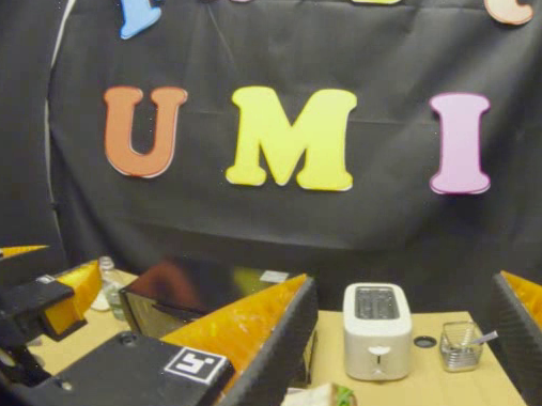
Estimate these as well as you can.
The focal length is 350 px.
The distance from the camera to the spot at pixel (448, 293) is 89.6 cm.
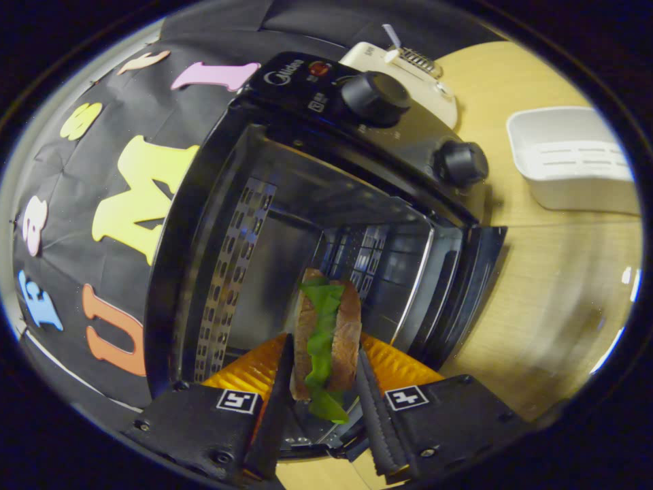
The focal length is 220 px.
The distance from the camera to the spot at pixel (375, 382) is 7.8 cm.
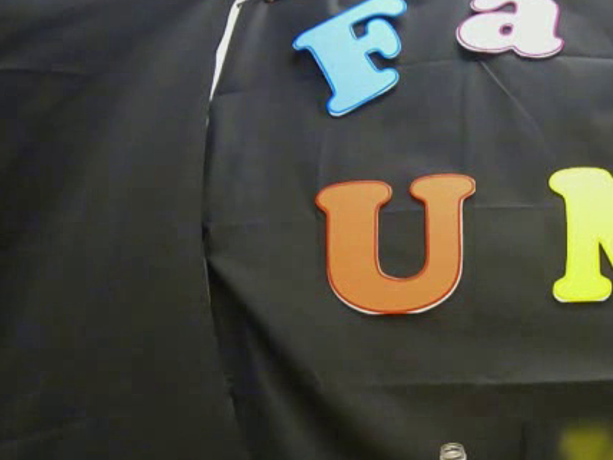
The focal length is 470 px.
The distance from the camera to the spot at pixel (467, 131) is 81.3 cm.
